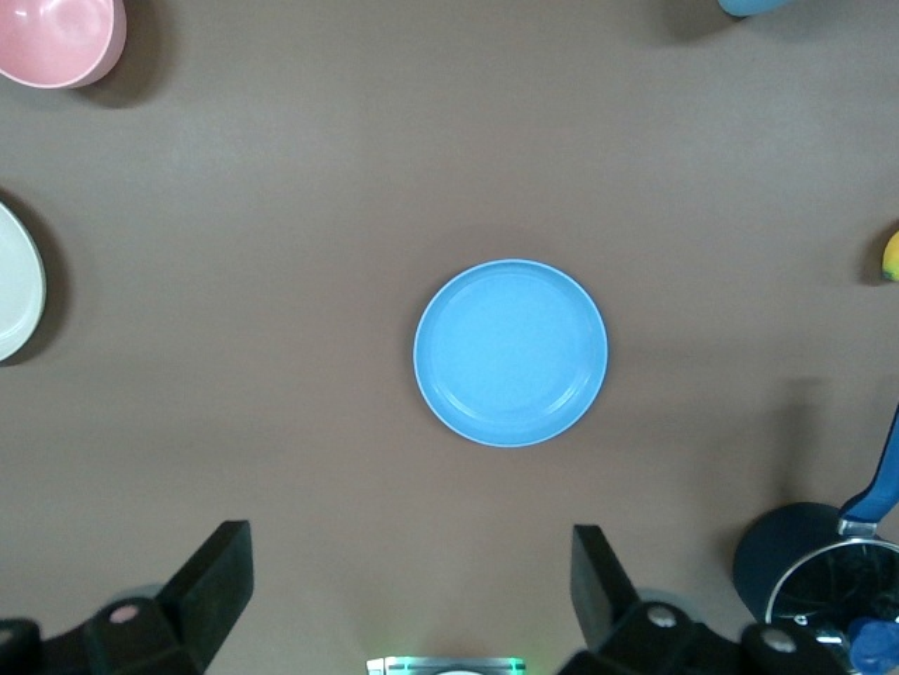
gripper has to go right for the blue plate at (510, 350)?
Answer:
yes
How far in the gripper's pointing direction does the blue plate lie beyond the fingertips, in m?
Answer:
0.416 m
